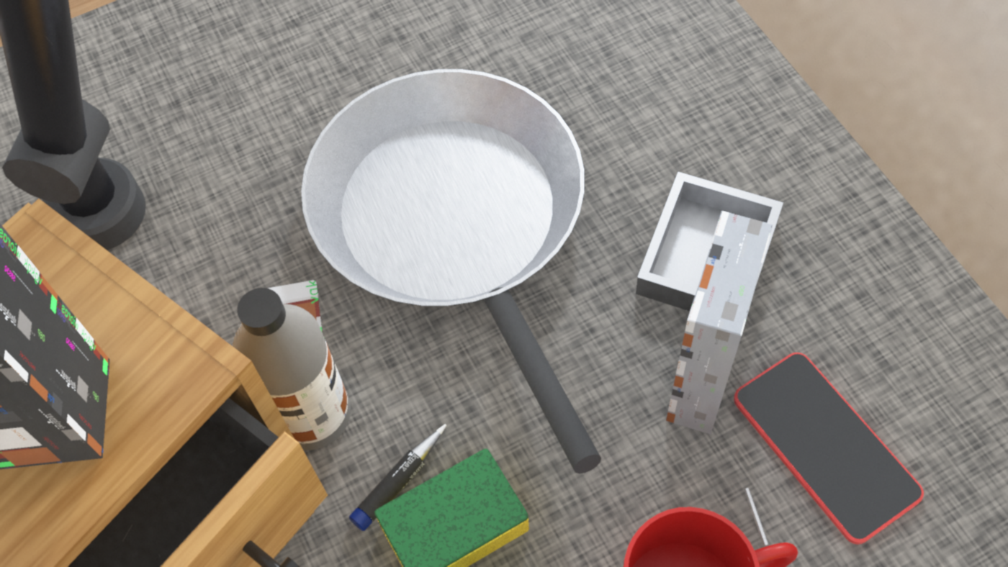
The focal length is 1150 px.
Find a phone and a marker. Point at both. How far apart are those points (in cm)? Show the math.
Phone: pixel (828, 447), depth ≈ 88.6 cm
Marker: pixel (394, 481), depth ≈ 88.0 cm
Difference across the image ≈ 33.4 cm
Depth difference = 88.6 − 88.0 = 0.6 cm
Straight-line distance = √(difference across the image² + depth difference²) = √(33.4² + 0.6²) = 33.4 cm
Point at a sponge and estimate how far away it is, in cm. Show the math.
Position in the image: (454, 516)
Edge pixels: (395, 553), (511, 487)
Size in pixels = √((511 − 395)² + (553 − 487)²) = 133 px
Physical size ≈ 9.7 cm
Depth = focal length × physical size / size in pixels = 1150 × 9.7 / 133 = 83.9 cm
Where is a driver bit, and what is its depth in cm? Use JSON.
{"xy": [756, 516], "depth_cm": 86.8}
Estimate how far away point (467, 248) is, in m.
0.991
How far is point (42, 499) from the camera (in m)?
0.651
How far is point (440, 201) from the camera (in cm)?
101.6
